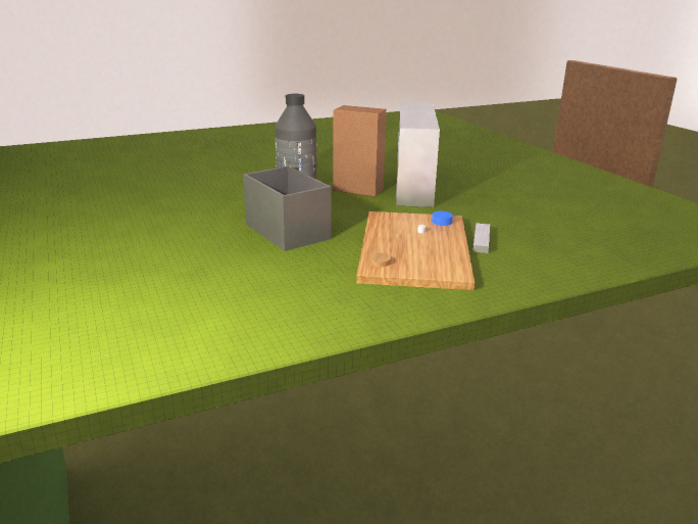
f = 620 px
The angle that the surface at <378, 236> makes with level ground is 0 deg.
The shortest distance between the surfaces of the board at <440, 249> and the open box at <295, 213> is 4.6 cm.
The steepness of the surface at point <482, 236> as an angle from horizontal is 0 deg.
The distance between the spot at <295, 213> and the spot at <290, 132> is 20.8 cm.
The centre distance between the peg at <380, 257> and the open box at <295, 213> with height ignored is 17.4 cm.
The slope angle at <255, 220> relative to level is 90 deg.
